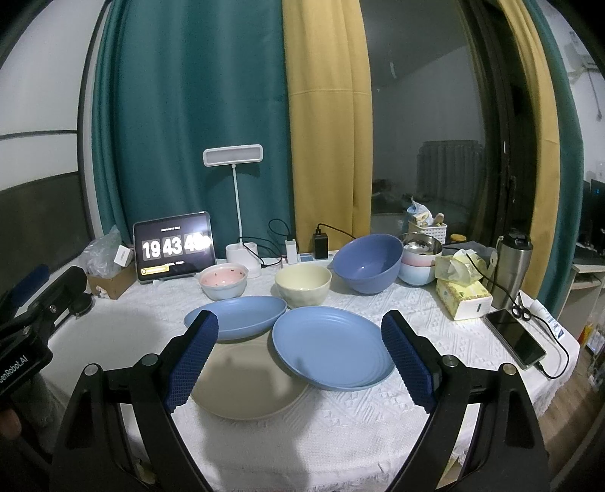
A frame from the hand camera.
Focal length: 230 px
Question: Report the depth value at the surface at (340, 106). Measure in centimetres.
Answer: 51.8

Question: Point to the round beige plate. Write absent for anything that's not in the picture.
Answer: (246, 382)

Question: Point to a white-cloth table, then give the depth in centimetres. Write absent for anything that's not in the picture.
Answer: (340, 416), 23.7 centimeters

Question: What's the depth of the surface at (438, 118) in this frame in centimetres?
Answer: 86.7

